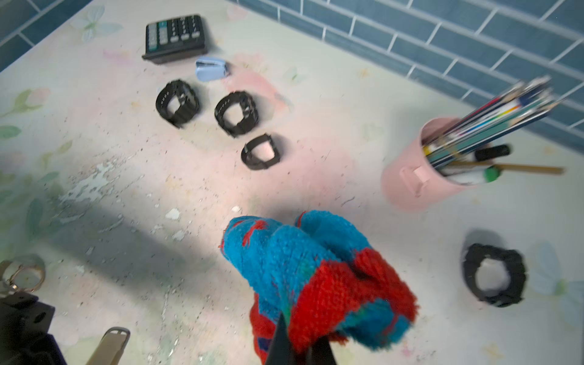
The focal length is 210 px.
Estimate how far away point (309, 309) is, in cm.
7.3
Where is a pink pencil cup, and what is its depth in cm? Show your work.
Location: (414, 186)
Endpoints: (414, 140), (441, 200)
Apparent size = sqrt((441 - 414)^2 + (200 - 140)^2) = 66 px
Real size ≈ 8.8 cm
Depth = focal length * real size / apparent size = 210 * 8.8 / 66 = 28.0 cm
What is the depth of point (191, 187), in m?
0.353
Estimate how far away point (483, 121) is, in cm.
23.4
